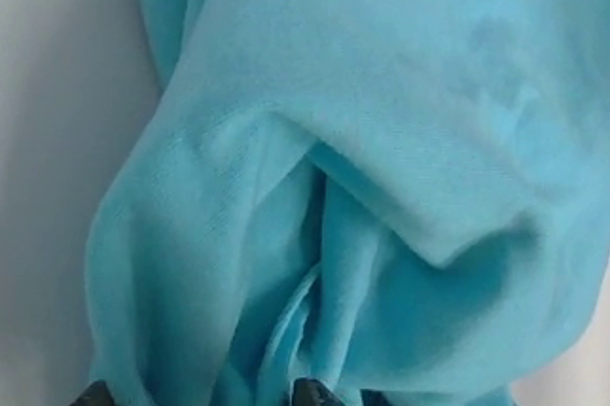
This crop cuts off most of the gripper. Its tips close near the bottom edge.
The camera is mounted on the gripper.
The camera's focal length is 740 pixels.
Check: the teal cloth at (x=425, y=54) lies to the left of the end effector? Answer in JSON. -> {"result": false}
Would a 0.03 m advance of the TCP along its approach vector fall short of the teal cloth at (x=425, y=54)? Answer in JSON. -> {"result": true}
